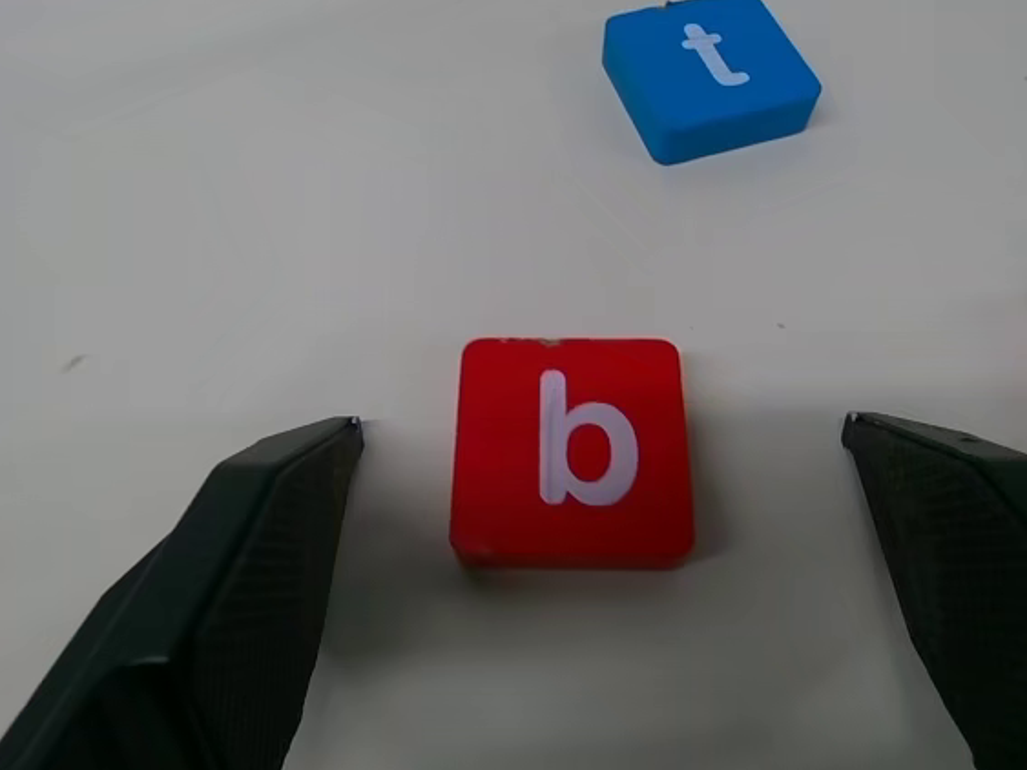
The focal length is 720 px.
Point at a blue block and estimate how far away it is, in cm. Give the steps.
Pixel: (710, 77)
Opposite edges: (621, 95), (798, 51)
Apparent size = √((798 - 621)² + (95 - 51)²) = 182 px
Real size ≈ 3.2 cm
Distance from the camera = focal length · real size / apparent size = 720 · 3.2 / 182 = 12.7 cm
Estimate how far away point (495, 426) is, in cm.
9.3
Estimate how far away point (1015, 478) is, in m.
0.071
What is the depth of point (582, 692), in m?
0.088
